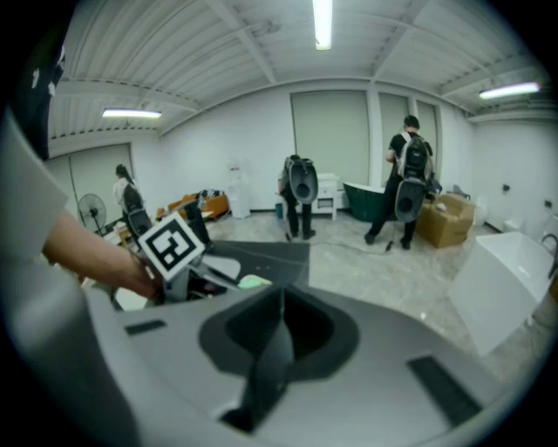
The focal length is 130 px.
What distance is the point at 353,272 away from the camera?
1173mm

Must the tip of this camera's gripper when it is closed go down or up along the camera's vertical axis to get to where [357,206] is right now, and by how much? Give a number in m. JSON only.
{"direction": "up", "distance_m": 0.270}

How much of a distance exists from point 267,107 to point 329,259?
9.996ft

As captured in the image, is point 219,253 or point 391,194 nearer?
point 219,253

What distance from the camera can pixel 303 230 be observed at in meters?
1.820

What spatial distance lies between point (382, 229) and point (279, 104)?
3072mm

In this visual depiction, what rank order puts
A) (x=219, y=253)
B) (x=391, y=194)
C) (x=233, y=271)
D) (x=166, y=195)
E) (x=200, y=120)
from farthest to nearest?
(x=166, y=195) → (x=200, y=120) → (x=391, y=194) → (x=219, y=253) → (x=233, y=271)

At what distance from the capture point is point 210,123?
8.320ft

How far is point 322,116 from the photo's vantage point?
87.59 inches

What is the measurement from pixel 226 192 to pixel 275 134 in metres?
1.817

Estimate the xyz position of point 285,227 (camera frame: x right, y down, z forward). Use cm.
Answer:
(4.6, 15.9, 234.6)

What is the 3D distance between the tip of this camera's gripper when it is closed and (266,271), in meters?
0.234

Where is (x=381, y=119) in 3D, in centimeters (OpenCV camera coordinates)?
(203.3, -205.6, 191.4)

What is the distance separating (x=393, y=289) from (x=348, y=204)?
80.27 inches

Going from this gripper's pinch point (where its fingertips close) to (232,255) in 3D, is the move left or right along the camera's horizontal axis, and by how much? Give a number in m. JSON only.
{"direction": "left", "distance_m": 0.159}

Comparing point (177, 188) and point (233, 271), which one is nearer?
point (233, 271)

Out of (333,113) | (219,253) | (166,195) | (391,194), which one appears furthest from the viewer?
(166,195)

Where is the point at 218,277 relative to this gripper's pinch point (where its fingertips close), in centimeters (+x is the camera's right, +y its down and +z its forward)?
(-10.6, 5.0, 9.7)

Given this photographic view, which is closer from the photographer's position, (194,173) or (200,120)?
(200,120)

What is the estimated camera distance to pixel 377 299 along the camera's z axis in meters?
0.858

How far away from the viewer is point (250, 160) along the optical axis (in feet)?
8.975

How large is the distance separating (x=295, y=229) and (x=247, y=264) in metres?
1.522

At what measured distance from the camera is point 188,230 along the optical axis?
15.9 centimetres

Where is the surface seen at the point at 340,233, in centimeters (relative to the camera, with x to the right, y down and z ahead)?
(87.5, 22.7, 188.5)

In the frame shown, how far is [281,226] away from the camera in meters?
2.382

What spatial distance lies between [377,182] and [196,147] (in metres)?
4.429

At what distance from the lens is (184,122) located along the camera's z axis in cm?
259.5
